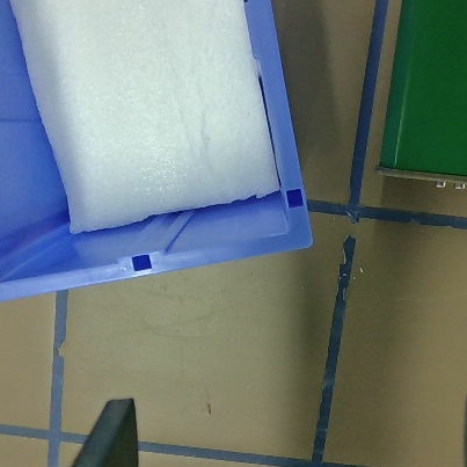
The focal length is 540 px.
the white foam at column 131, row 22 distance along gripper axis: 257 millimeters.
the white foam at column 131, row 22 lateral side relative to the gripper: Left.
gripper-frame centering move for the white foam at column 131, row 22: Left by 105 millimeters / up by 173 millimeters.
